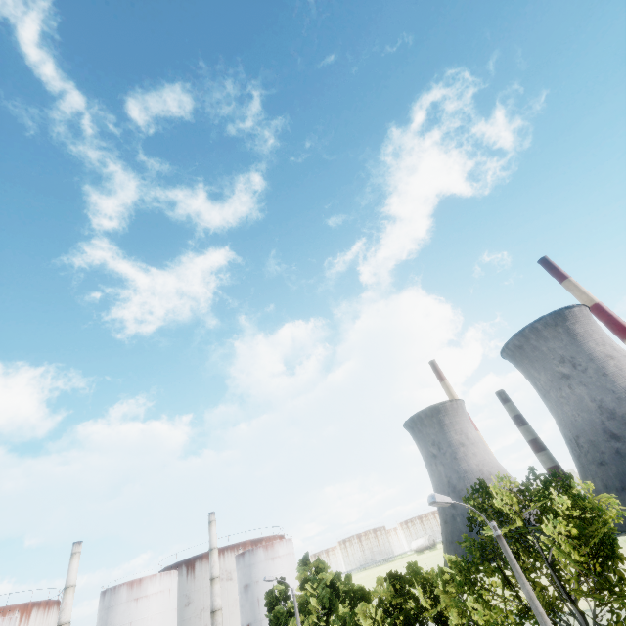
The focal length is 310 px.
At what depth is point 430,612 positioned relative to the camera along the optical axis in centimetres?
2194

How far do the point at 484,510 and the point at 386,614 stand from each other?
44.1 ft

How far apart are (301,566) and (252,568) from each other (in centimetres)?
4351

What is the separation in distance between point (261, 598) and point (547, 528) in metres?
70.9

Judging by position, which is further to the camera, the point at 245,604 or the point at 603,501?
the point at 245,604

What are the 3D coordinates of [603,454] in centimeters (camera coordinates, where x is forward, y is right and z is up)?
(6556, 6095, -2961)

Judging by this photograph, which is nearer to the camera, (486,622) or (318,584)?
(486,622)

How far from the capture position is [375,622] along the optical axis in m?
24.5

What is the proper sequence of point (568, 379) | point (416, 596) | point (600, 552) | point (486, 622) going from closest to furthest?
point (600, 552) → point (486, 622) → point (416, 596) → point (568, 379)

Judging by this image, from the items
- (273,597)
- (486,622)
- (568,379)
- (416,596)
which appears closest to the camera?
(486,622)

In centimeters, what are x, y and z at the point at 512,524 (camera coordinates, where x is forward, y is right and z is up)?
(1548, 984, -1047)

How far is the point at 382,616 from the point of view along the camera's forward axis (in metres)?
24.4

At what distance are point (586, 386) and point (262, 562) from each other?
266 ft

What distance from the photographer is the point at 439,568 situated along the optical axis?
20781 mm

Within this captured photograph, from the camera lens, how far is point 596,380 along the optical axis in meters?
70.8

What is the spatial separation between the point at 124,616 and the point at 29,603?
51521 mm

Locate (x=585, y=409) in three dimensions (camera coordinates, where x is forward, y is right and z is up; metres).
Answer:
(70.50, 61.36, -21.70)

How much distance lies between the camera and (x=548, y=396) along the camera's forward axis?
260 feet

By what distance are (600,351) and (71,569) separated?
386 feet

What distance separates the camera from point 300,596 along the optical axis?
30750mm

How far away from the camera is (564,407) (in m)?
74.9

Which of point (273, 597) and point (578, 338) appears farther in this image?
point (578, 338)

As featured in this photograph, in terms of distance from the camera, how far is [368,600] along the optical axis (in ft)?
84.5
